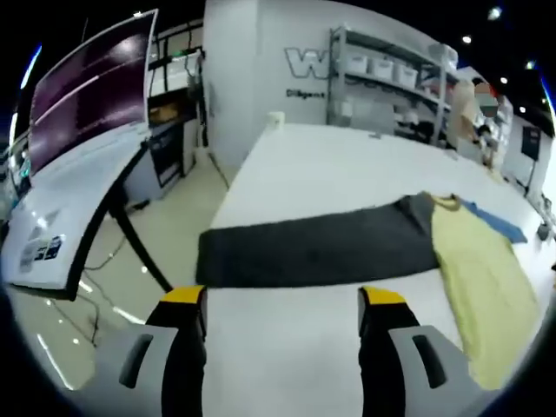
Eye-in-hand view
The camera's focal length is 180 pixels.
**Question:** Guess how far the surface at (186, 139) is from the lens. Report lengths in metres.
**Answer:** Approximately 1.873 metres.

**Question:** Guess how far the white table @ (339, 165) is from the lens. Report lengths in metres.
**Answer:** Approximately 0.437 metres.

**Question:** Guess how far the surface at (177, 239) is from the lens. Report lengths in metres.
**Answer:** Approximately 1.299 metres.

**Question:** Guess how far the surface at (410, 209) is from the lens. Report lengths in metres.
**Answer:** Approximately 0.275 metres.

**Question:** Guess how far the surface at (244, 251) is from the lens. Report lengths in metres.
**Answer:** Approximately 0.210 metres.

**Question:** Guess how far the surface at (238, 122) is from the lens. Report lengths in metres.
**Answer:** Approximately 2.204 metres.

